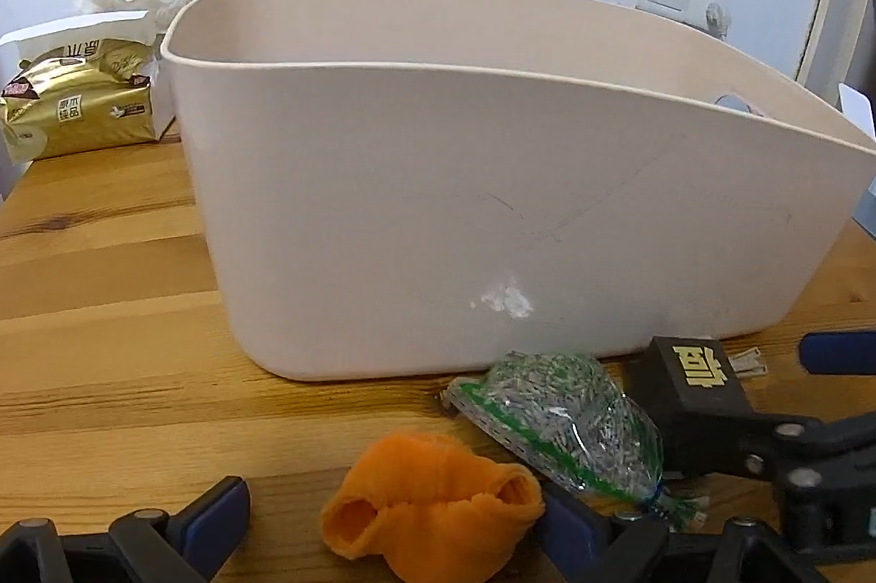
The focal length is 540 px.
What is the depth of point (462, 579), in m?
0.130
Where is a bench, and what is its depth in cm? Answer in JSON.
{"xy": [70, 393], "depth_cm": 18.3}
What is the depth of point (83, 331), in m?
0.207
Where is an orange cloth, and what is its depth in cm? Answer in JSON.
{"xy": [434, 522], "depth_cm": 12.7}
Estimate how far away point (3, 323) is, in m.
0.207
